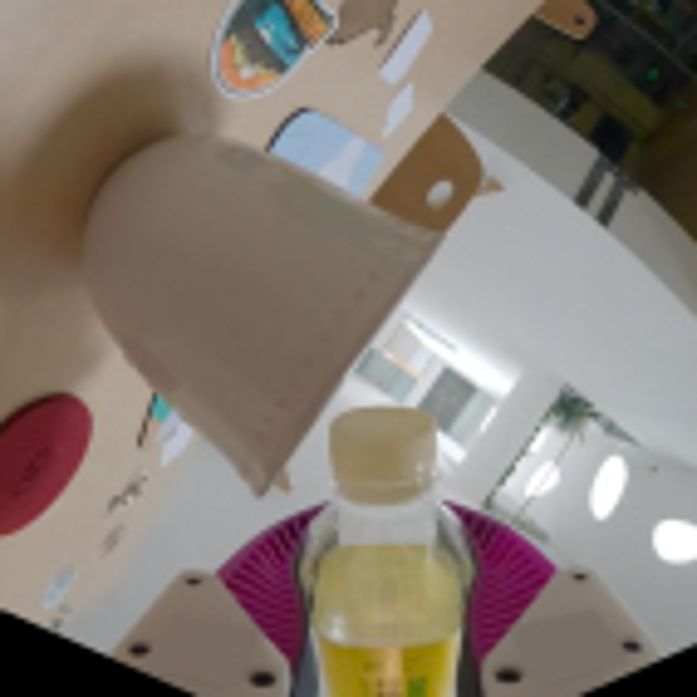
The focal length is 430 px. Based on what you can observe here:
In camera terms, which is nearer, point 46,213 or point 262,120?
point 46,213

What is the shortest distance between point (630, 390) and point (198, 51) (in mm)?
5659

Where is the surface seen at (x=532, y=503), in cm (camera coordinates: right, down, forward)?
(279.2, 240.2, 589.3)

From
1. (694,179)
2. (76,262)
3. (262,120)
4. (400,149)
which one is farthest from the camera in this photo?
(694,179)

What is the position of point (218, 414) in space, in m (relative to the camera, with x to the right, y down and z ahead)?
(-0.032, 0.016, 0.100)

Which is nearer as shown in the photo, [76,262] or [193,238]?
[193,238]

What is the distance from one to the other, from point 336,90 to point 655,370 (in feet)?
15.804

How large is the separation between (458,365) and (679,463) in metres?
3.776

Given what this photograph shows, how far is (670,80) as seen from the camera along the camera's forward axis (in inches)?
170.08

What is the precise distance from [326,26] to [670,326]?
4.054 m

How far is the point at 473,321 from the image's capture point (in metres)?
5.698

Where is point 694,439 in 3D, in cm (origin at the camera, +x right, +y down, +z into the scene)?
(442.4, 119.9, 410.6)

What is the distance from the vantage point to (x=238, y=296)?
93 mm

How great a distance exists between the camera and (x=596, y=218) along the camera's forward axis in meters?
2.793

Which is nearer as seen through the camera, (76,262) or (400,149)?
(76,262)

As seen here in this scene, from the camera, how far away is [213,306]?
0.311 ft

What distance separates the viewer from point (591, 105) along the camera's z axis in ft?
16.923

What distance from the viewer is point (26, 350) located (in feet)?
0.393

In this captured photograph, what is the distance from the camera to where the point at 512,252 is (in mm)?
3935

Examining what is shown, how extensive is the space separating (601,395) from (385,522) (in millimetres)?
6199

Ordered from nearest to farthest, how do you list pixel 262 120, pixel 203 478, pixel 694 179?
pixel 262 120 → pixel 203 478 → pixel 694 179

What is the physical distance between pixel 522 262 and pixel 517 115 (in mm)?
1527

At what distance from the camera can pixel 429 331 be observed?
572.9 cm
